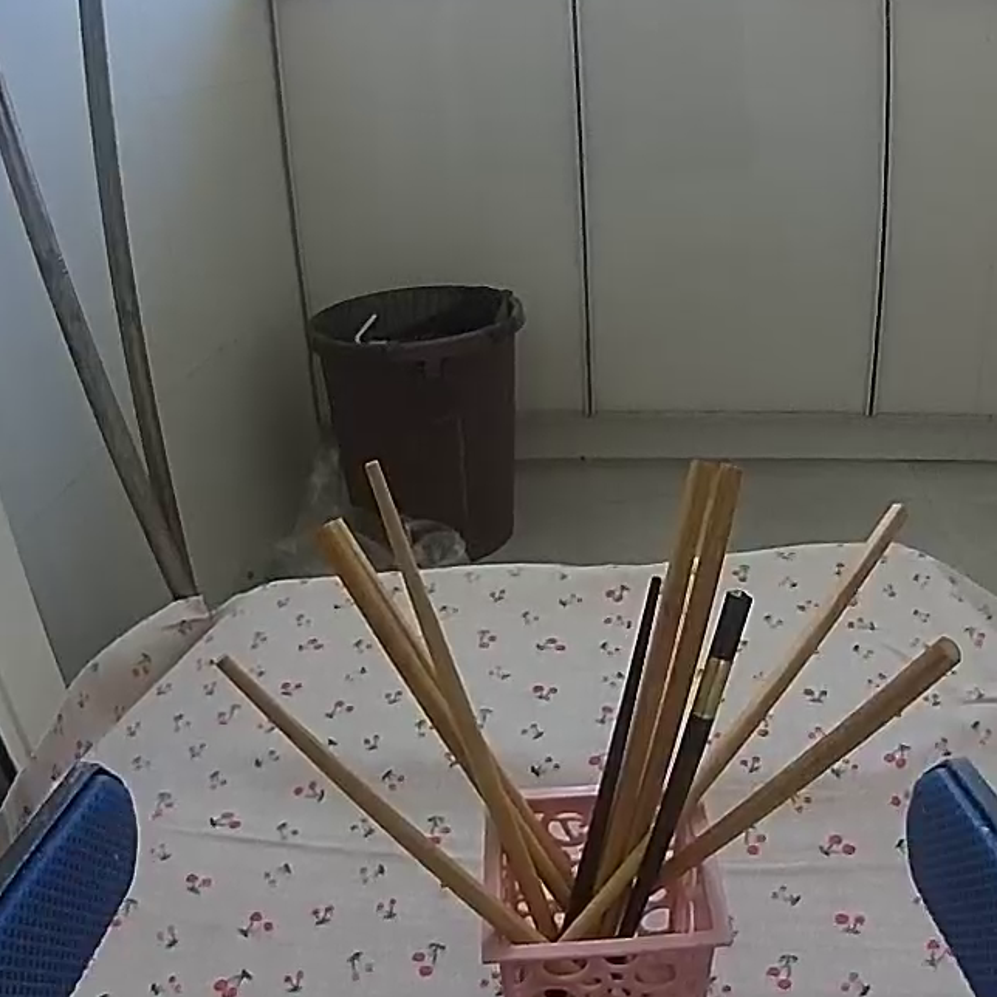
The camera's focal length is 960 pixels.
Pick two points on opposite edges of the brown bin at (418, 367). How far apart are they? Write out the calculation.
True size ~ 21.6 cm
Edge pixels: (331, 415), (513, 424)
Apparent size = sqrt((513 - 331)**2 + (424 - 415)**2) = 182 px
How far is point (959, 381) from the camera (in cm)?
126.6
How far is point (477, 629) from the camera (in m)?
0.589
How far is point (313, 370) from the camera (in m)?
1.331
